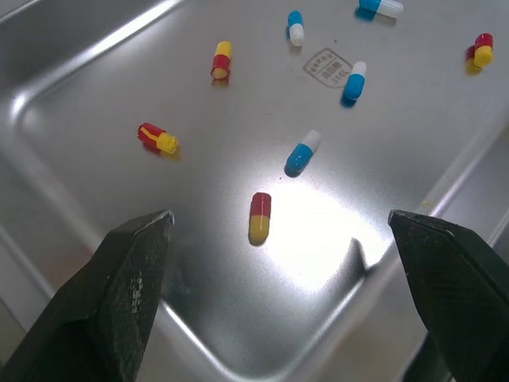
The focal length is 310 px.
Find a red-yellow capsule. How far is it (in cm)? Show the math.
Location: (260, 203)
Endpoints: (257, 245), (262, 192)
Size in pixels = sqrt((262 - 257)^2 + (245 - 192)^2) = 53 px
True size ≈ 2.1 cm
Distance from the camera = focal length * true size / size in pixels = 310 * 2.1 / 53 = 12.3 cm
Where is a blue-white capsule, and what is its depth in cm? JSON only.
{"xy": [354, 87], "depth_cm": 14.4}
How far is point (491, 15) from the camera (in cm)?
17.9
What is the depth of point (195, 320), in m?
0.111
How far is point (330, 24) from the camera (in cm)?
17.0
